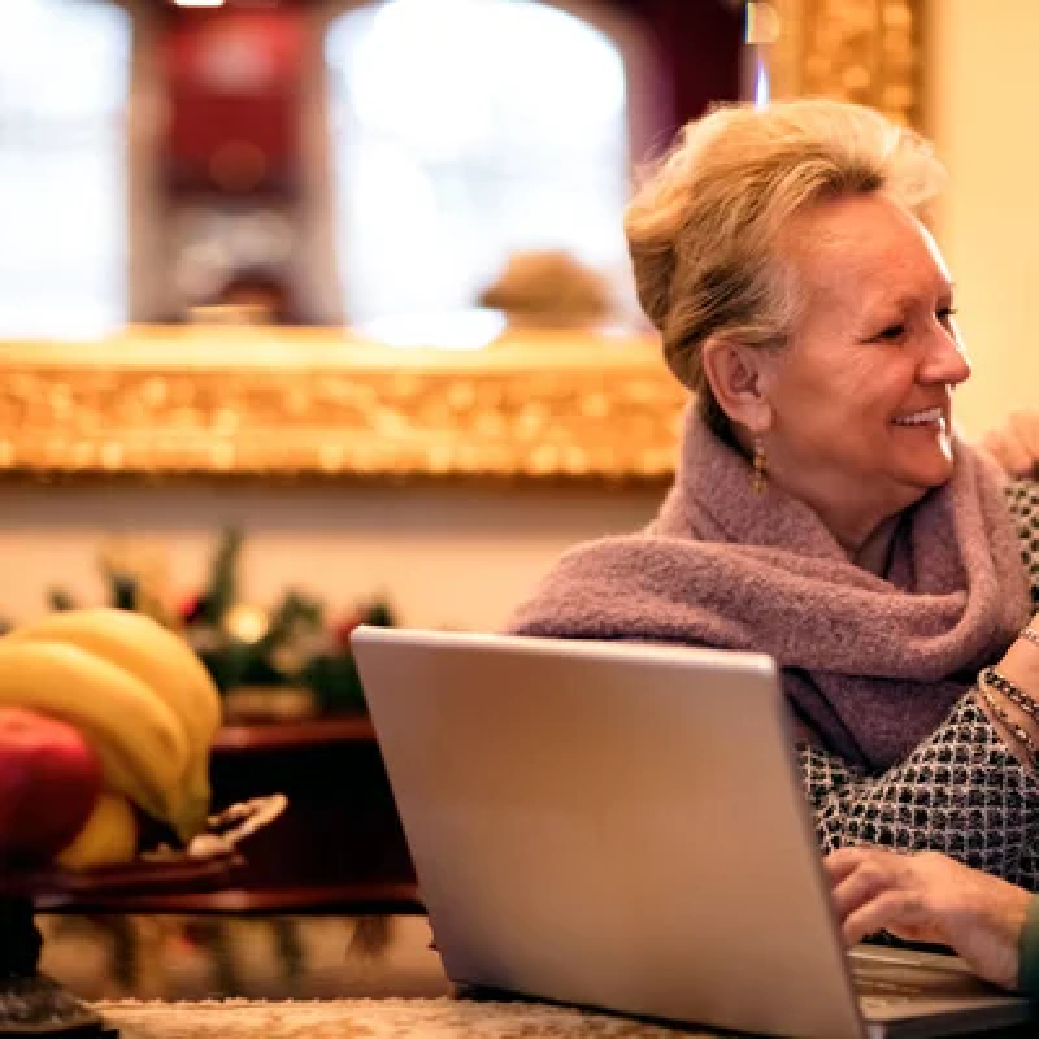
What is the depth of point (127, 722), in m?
2.356
